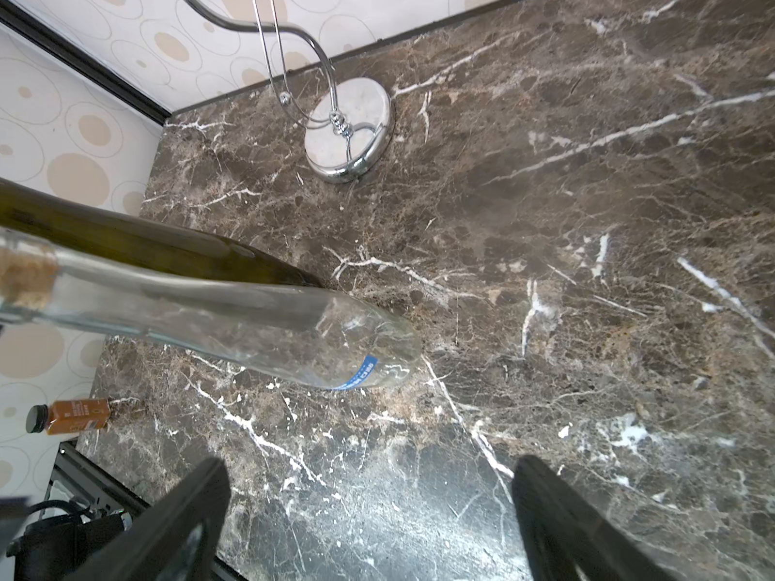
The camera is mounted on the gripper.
Which way and how far, horizontally and vertically, to line the fingers up with the dark green corked bottle? Reply in plain English.
Answer: Jog 19.4 centimeters left and 1.5 centimeters up.
How far is it, along the gripper's heading, from the fingertips to the dark green corked bottle? Reply in plain English.
Answer: Close to 16.5 centimeters.
